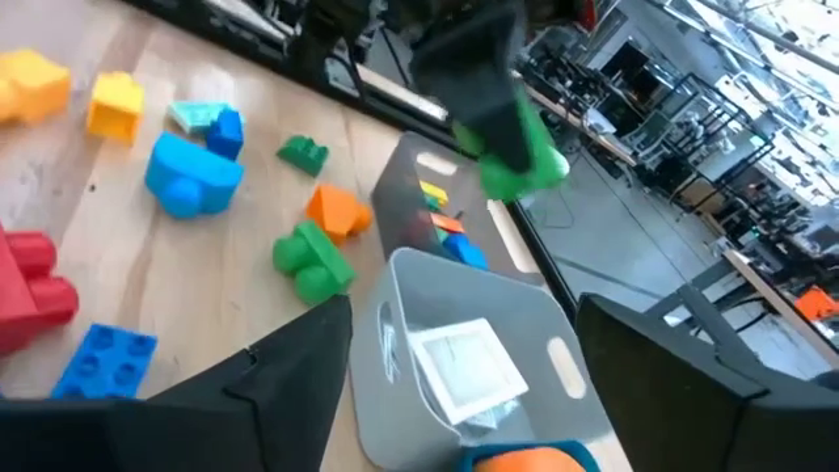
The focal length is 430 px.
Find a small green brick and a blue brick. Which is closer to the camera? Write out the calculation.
Small green brick: at (310, 261), depth ~ 33.5 cm
Blue brick: at (106, 369), depth ~ 20.7 cm
Depths: 20.7 < 33.5
Closer: blue brick
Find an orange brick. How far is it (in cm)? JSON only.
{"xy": [342, 215], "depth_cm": 38.2}
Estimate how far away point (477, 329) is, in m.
0.337
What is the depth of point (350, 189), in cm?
47.6
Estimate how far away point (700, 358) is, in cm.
6.9
